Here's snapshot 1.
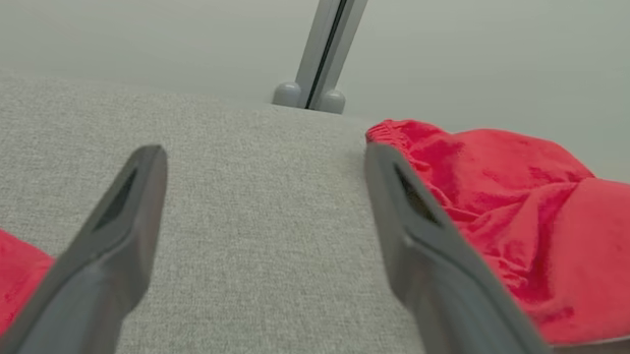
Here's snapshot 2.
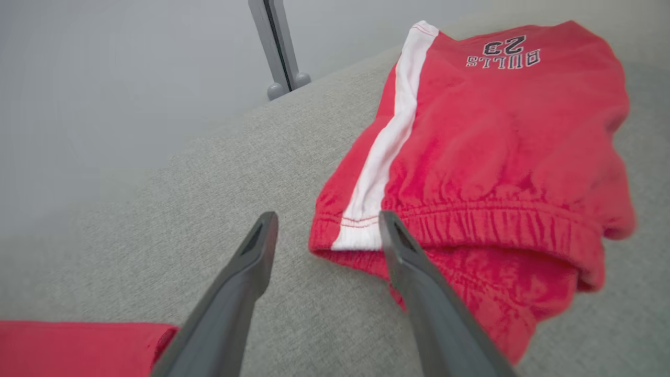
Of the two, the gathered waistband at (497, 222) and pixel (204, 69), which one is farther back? Pixel (204, 69) lies farther out.
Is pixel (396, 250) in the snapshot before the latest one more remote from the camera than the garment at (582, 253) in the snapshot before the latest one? nope
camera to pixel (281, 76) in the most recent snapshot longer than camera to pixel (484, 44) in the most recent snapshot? yep
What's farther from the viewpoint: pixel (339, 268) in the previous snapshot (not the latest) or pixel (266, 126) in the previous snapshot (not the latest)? Looks like pixel (266, 126) in the previous snapshot (not the latest).
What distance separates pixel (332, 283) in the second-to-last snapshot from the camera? About 9.9 in.
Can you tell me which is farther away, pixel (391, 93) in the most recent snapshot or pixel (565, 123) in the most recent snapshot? Pixel (391, 93) in the most recent snapshot is further away.
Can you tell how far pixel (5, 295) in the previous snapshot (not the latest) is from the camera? 7.2 in, roughly.
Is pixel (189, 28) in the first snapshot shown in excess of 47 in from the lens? nope
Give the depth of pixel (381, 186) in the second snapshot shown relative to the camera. About 5.4 in.
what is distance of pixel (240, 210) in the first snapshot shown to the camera 10.9 in, roughly.
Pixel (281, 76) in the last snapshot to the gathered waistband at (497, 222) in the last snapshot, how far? Straight line: 23.7 in.
